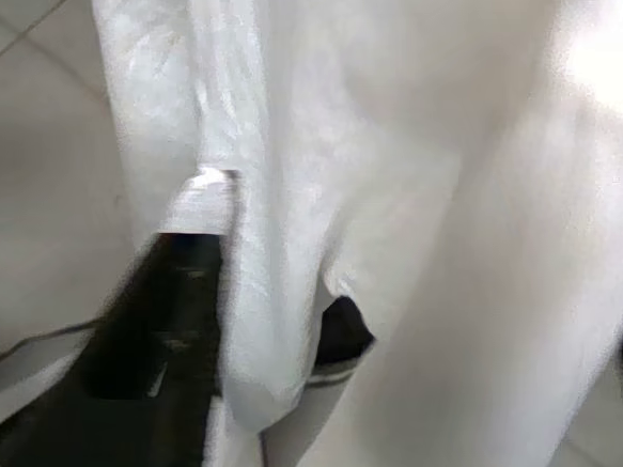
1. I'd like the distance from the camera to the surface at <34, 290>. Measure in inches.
around 49in
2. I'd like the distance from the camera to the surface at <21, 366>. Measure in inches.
around 42in
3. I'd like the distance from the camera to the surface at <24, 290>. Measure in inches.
around 49in
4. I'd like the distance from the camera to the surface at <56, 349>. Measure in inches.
around 42in
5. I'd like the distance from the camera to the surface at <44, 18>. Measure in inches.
around 54in
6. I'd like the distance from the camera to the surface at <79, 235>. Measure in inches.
around 49in
